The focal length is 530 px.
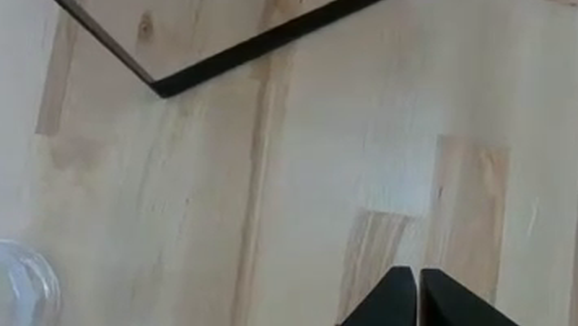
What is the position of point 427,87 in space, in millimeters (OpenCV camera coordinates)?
(83, -46, 311)

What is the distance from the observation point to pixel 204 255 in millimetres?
300

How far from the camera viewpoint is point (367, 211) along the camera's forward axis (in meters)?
0.300

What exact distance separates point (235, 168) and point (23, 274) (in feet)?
0.406

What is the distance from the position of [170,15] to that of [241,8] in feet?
0.135

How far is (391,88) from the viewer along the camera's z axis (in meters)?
0.312

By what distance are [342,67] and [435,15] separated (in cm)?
6.7

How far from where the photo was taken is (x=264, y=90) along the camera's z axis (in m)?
0.315

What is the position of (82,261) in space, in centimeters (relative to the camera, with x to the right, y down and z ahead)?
(-11.1, 5.4, 30.3)

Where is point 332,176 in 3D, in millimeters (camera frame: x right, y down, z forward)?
(26, 8, 304)

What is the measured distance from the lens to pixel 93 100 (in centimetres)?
31.9

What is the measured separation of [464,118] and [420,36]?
0.185 feet

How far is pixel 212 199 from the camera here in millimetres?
305

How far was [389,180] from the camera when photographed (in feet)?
0.992

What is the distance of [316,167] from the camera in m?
0.306

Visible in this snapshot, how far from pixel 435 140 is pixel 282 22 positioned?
0.114 meters

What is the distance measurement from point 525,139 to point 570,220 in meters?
0.056

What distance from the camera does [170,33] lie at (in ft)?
1.060
